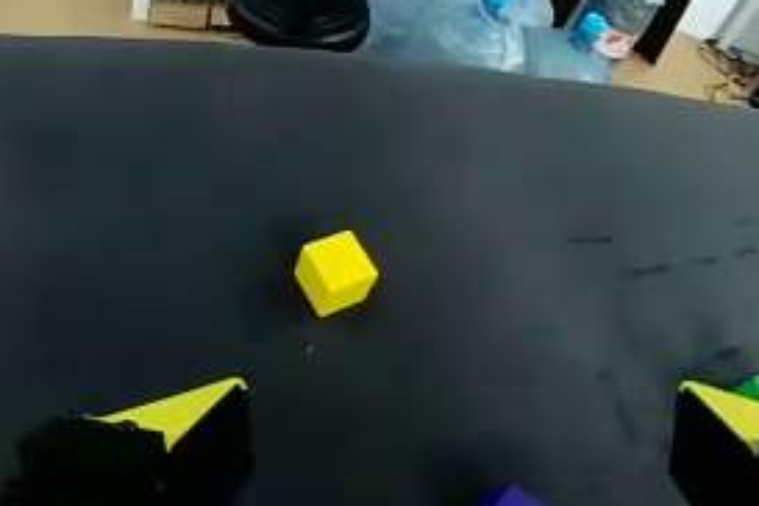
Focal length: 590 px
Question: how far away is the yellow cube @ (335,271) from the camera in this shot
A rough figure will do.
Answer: 29 cm

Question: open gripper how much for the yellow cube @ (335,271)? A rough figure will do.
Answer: 4 cm

